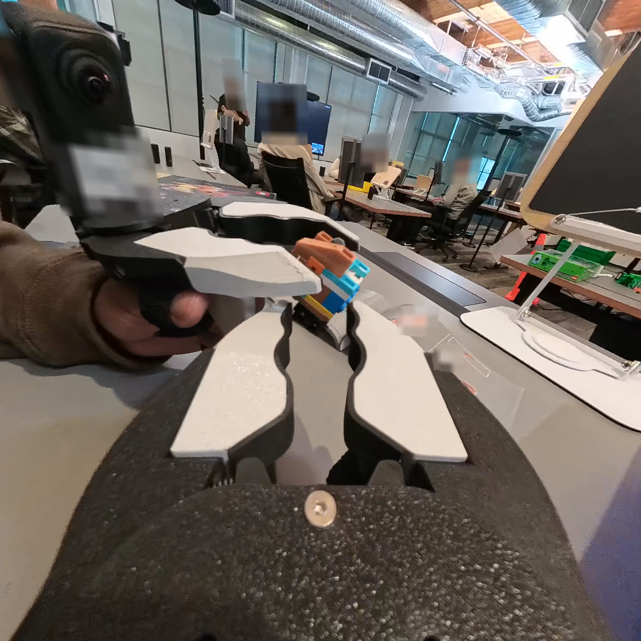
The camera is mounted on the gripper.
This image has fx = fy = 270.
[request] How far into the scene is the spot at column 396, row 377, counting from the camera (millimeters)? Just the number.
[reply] 84
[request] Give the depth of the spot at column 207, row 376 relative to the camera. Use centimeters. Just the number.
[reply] 8.3
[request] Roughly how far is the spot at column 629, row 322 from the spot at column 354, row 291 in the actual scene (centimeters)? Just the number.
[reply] 189.7
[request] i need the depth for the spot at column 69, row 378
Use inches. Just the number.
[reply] 8.2
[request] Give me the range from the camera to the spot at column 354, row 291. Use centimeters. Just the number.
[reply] 11.6
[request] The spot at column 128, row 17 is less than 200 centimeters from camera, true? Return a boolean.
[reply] False
